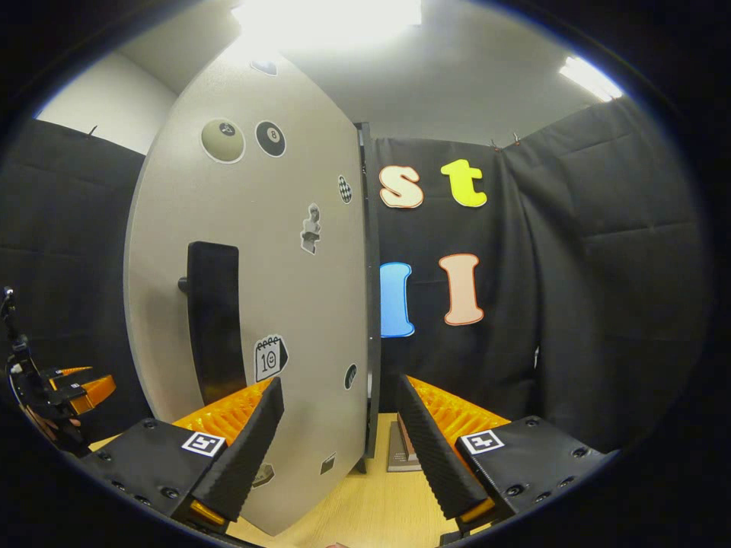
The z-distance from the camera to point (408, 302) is 891 mm.
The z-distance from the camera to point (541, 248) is 799 mm.
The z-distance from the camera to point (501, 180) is 971 mm.
